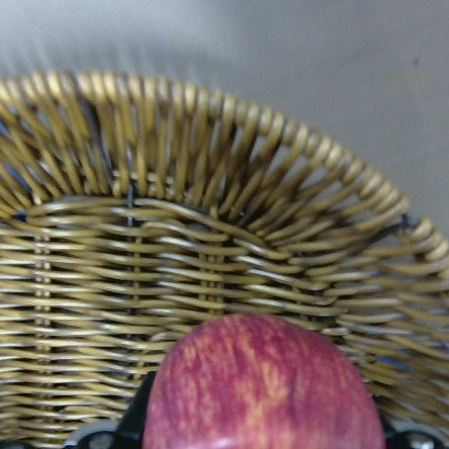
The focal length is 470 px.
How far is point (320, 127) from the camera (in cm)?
16.0
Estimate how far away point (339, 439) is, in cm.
9.9
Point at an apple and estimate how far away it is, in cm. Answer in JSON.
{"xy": [257, 403], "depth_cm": 10.1}
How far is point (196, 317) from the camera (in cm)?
17.5
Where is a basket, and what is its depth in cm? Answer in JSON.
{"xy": [69, 219], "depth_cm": 16.6}
